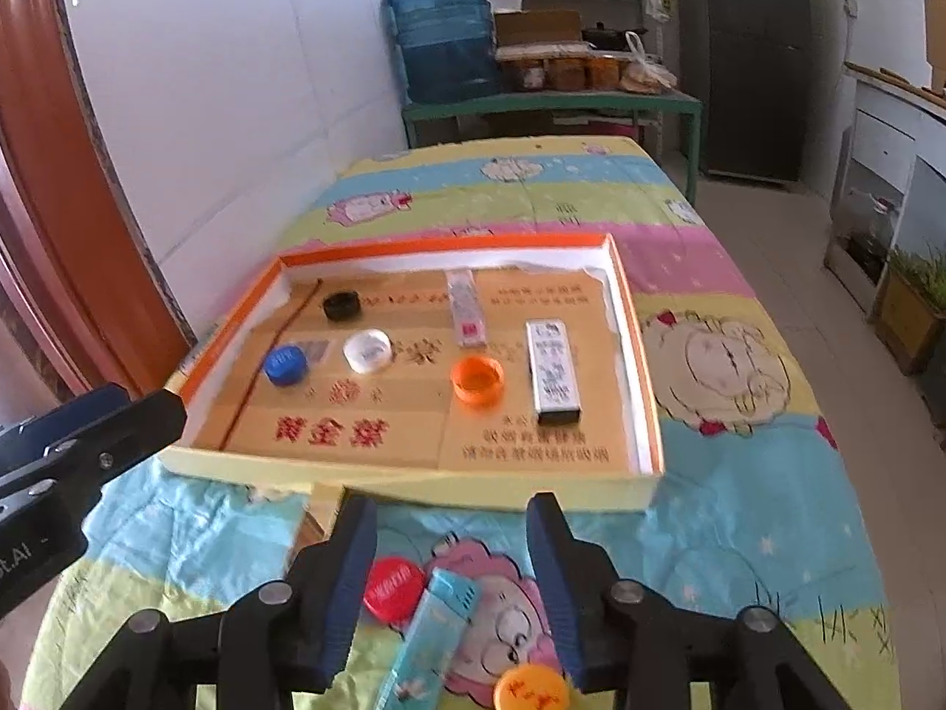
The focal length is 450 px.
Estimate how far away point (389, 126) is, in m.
0.959
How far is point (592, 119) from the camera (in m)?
1.595
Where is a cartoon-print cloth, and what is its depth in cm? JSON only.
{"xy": [753, 517], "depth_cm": 18.8}
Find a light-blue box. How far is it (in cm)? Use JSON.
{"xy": [408, 697], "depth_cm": 15.0}
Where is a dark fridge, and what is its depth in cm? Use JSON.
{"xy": [720, 73], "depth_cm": 141.1}
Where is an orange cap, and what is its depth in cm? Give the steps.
Location: (478, 376)
Opposite edges: (451, 381), (504, 381)
Span in the image = 504 − 451 = 53 px
Actual span ≈ 3.1 cm
Distance = focal length × actual span ÷ span in the image = 450 × 3.1 ÷ 53 = 26.3 cm
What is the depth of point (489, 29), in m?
0.937
